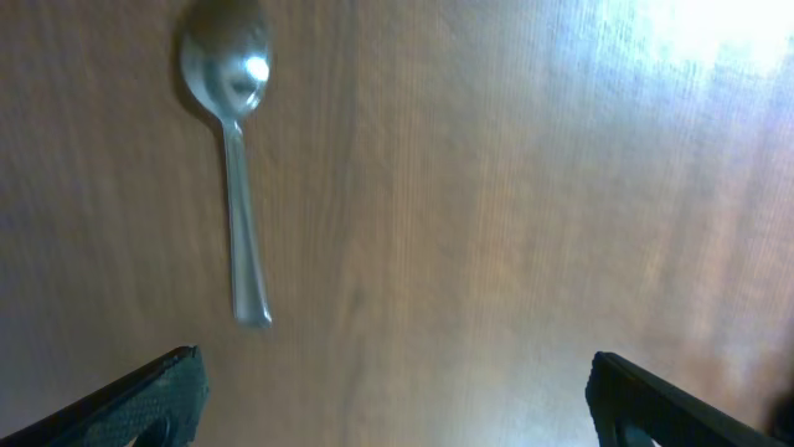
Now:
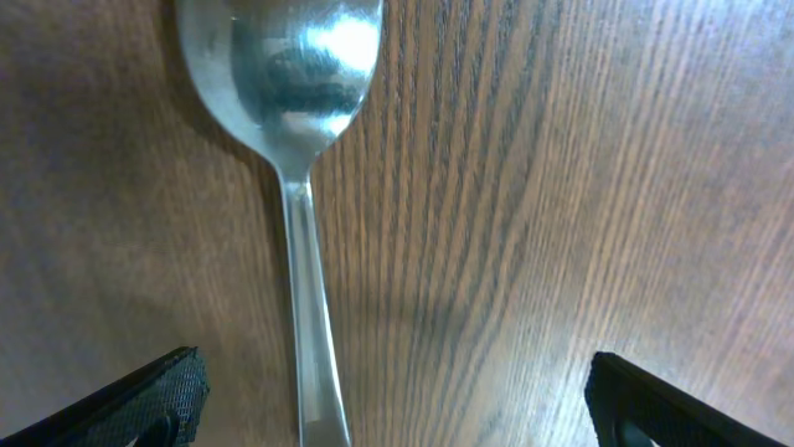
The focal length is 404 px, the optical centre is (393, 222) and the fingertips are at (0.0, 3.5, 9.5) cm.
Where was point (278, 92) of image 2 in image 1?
[222, 85]
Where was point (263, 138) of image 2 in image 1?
[214, 102]
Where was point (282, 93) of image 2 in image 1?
[225, 81]
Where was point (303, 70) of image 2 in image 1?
[234, 73]
